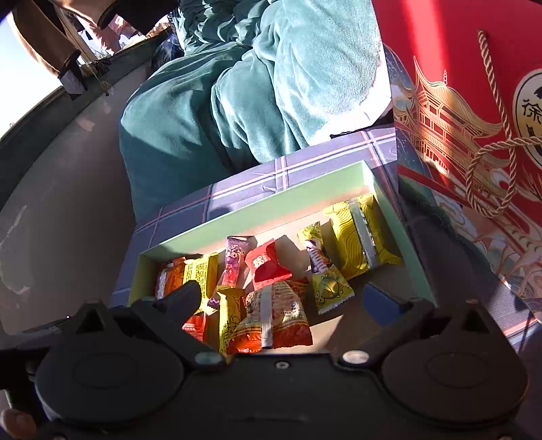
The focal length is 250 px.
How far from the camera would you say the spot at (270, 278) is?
28.0 centimetres
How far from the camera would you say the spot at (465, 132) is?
14.7 centimetres
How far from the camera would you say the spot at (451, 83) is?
13.0 centimetres
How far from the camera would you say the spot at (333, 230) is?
30.7 centimetres
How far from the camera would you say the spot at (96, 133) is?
98.7 centimetres
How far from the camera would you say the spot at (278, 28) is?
44.3 centimetres
